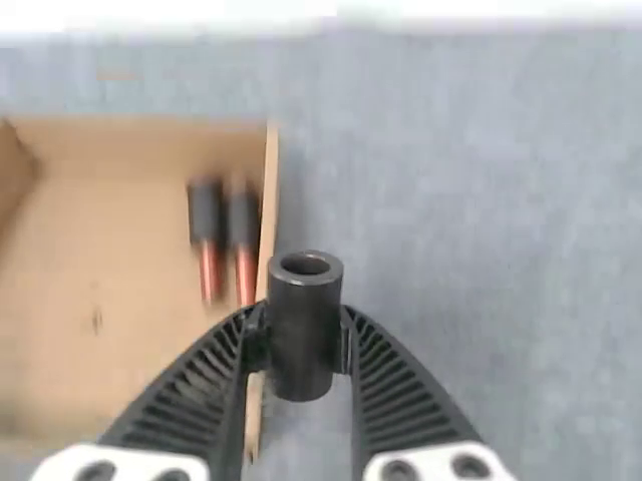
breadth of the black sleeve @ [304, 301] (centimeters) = 1.9
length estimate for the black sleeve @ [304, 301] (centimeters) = 4.1
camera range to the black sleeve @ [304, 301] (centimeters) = 11.2
